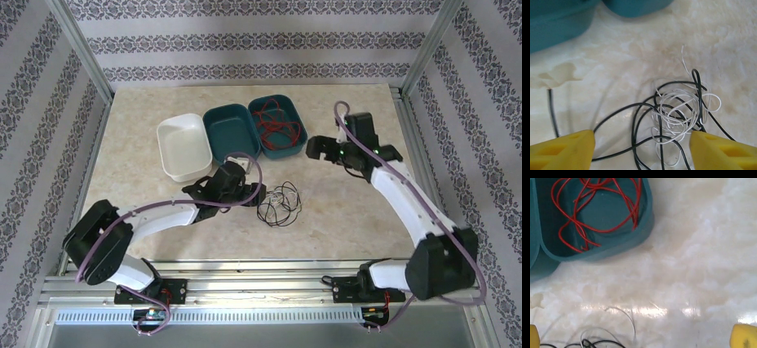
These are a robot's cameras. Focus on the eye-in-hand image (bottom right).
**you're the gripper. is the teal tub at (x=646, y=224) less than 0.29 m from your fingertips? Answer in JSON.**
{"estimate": true}

